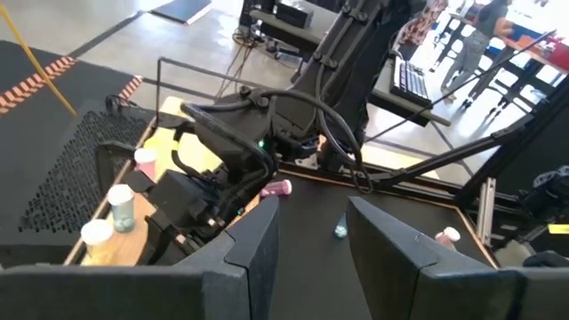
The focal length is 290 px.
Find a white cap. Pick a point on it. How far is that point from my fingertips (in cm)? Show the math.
Where the fingertips would meet: at (313, 213), depth ≈ 11.0 cm
White cap: at (98, 228), depth ≈ 28.7 cm
Ahead = object depth − fingertip depth = 28.7 − 11.0 = 17.7 cm
Right of the fingertips ≈ -20.0 cm
Down from the fingertips ≈ 4.7 cm
Total distance = √(ahead² + right² + down²) = √(17.7² + (-20.0)² + 4.7²) = 27.1 cm
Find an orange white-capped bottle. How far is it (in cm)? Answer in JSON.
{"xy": [447, 236], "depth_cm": 53.3}
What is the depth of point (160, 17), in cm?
335.2
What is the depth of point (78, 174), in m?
0.77
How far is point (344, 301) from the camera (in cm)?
42.8
